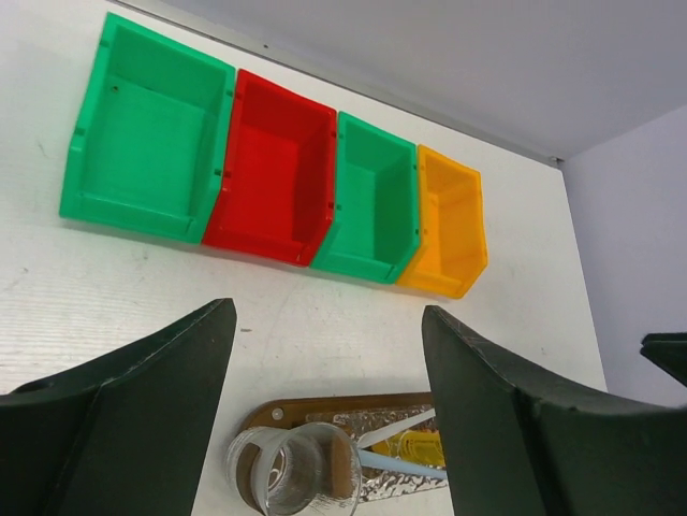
The point at (249, 290) appears at a camera distance of 460 mm.
The point at (530, 87) is farther from the camera than the point at (105, 69) by 333 mm.
The depth of the point at (616, 426) is 44 mm.
The direct distance between the point at (616, 426) and the point at (530, 87) works out to 773 mm.
For the point at (297, 57) versus the point at (107, 41), the deeper object is the point at (297, 57).
The point at (582, 343) appears at a camera distance of 788 mm.
